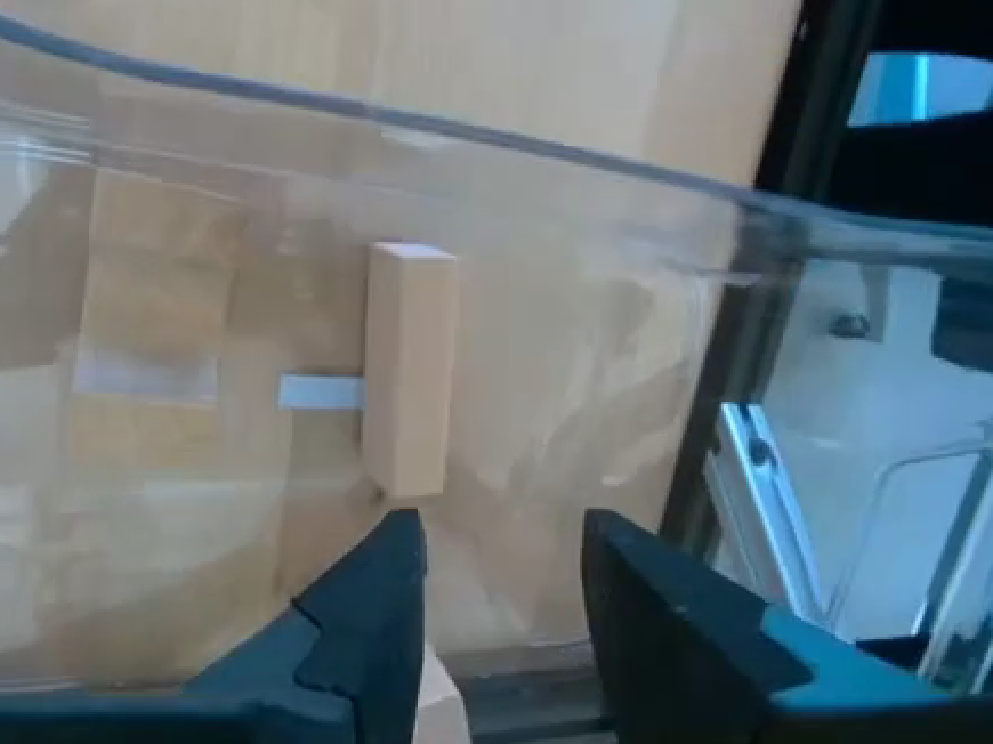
How far is the pale wood block at (409,270) from my fingertips? Round it. 10 cm.
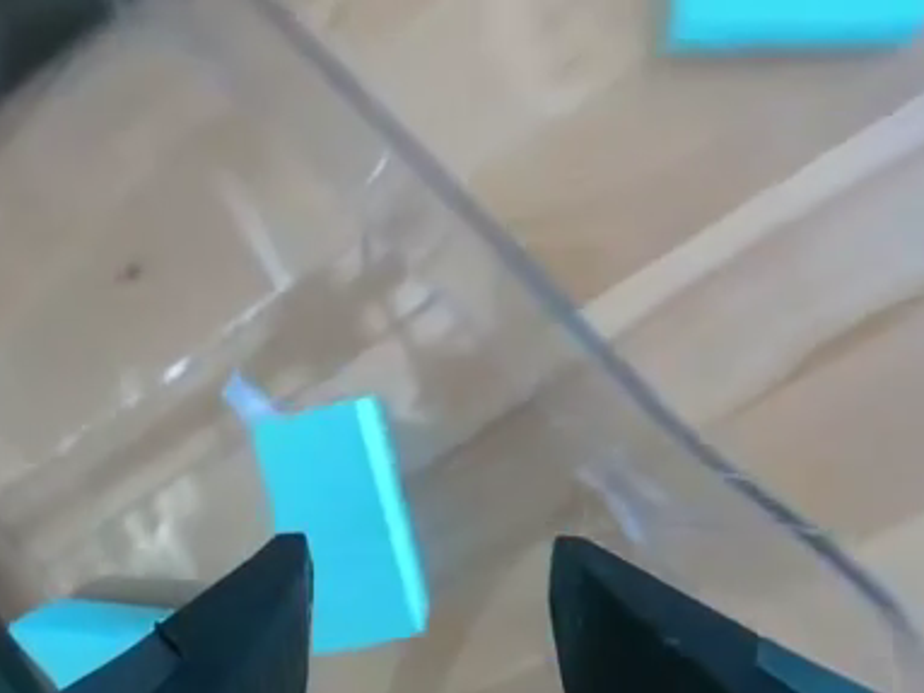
How far is the mint-teal block at (329,462) from my fingertips? Round it. 10 cm.
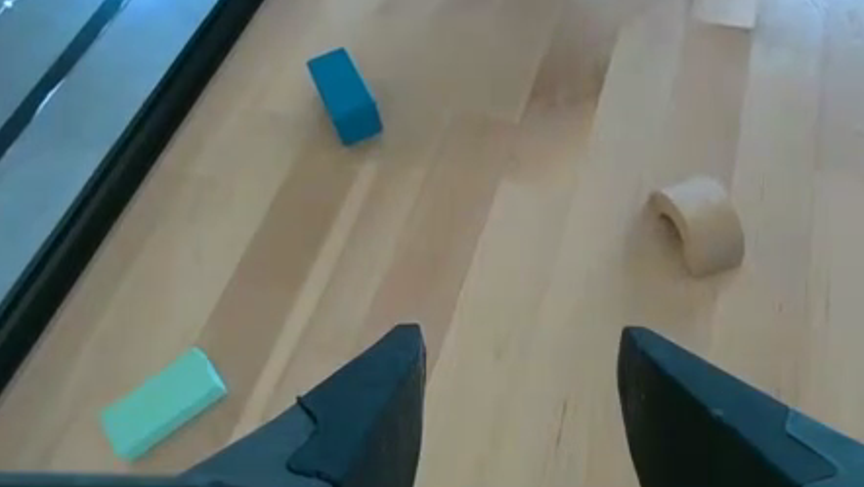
How far is the mint-teal block at (180,390) from my fingertips? Round it. 30 cm.
